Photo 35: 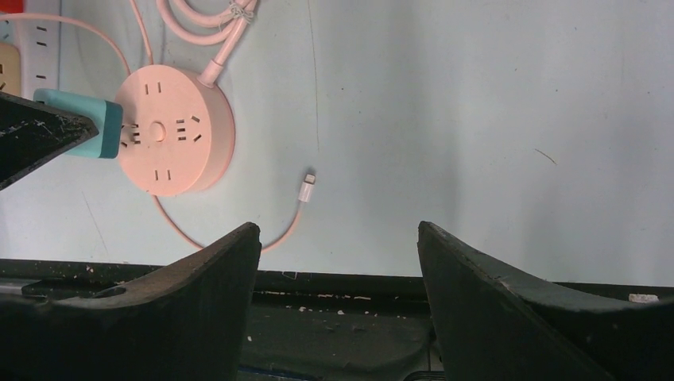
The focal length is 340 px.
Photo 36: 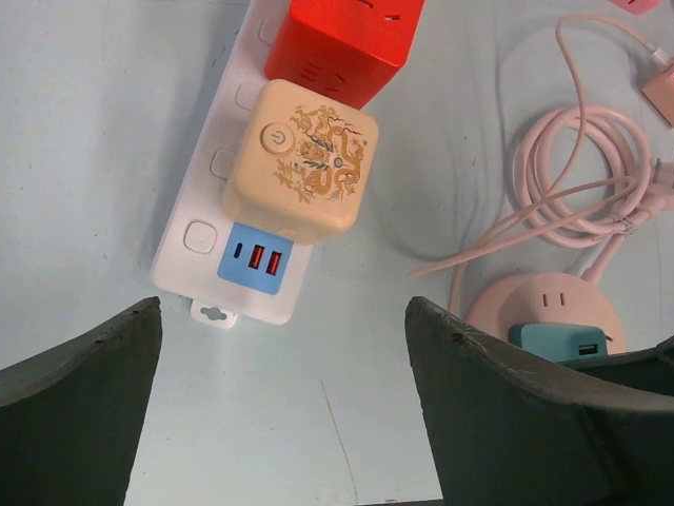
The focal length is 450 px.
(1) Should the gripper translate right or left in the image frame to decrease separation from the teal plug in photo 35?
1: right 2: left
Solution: 2
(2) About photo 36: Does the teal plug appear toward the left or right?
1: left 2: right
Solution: 2
